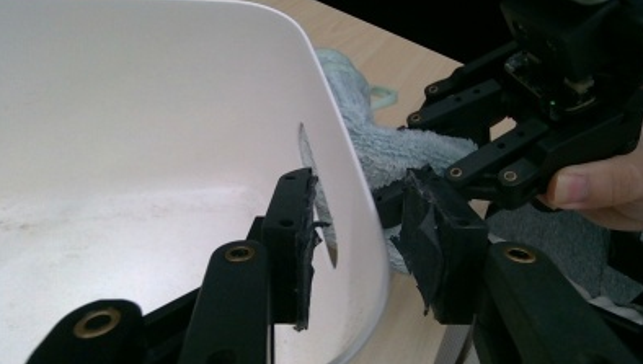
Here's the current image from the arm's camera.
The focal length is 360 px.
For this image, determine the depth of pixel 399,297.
roughly 9.8 inches
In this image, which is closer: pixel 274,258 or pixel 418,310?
pixel 274,258
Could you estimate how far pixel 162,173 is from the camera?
roughly 10.5 inches
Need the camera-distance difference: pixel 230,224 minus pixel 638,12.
roughly 5.7 inches
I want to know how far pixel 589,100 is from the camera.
roughly 5.6 inches
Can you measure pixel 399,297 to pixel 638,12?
roughly 7.9 inches
